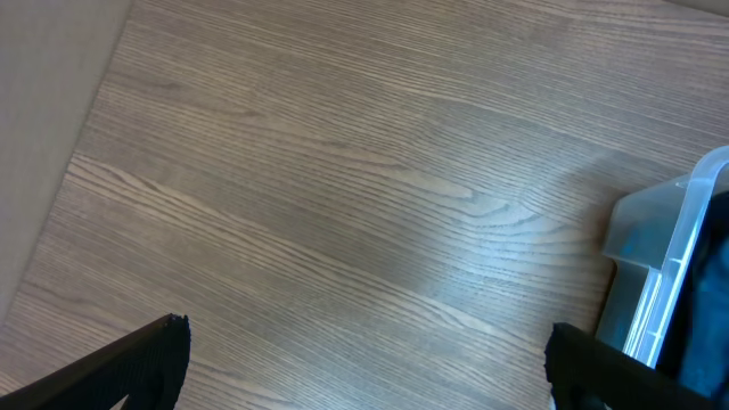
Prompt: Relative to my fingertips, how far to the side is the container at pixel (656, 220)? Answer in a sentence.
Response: It's 0.227 metres right.

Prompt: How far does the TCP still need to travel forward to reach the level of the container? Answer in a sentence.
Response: The container is 0.182 metres ahead.

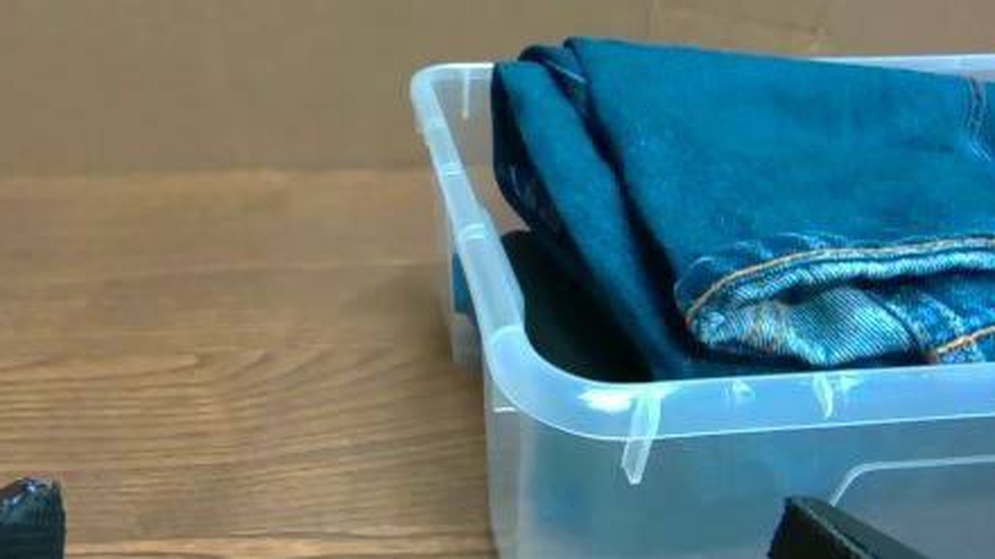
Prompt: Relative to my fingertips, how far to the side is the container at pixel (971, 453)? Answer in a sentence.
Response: It's 0.146 metres right.

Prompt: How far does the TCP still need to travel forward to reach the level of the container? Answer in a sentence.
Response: The container is 0.078 metres ahead.

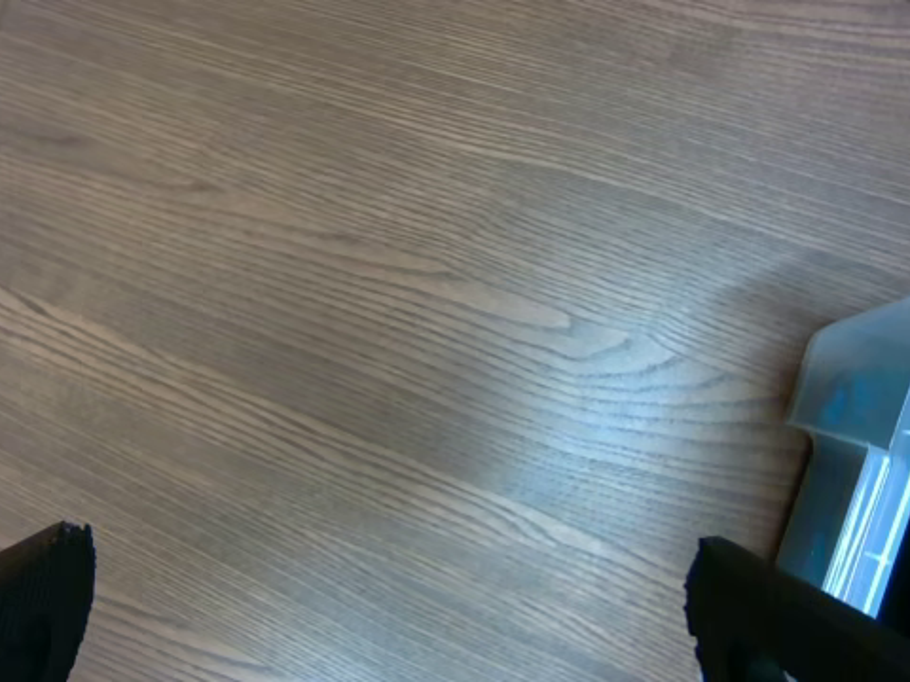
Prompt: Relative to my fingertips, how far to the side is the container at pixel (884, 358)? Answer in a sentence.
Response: It's 0.227 metres right.

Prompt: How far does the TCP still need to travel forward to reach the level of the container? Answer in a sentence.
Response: The container is 0.177 metres ahead.

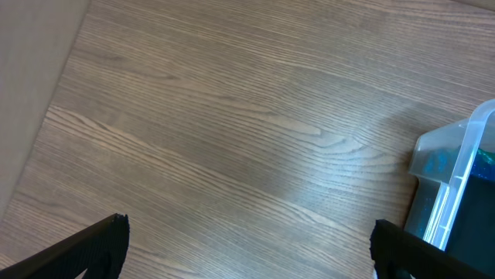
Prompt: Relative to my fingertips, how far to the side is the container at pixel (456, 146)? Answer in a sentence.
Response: It's 0.220 metres right.

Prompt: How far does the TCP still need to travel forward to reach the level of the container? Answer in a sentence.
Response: The container is 0.163 metres ahead.

